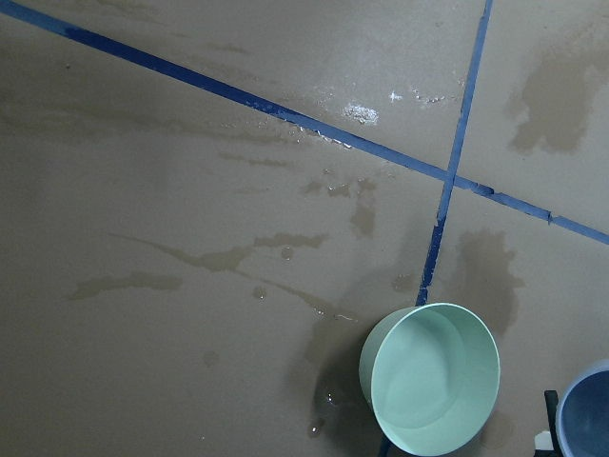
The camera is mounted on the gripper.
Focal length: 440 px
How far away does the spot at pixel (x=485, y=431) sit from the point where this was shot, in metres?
0.414 m
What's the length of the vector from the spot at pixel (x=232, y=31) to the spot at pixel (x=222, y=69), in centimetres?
3.1 cm
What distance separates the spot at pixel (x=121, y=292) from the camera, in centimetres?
31.0 cm
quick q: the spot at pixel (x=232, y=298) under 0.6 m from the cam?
yes
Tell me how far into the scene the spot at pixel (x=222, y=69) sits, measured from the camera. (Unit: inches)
13.2 in
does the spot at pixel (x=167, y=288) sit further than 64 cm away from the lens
no
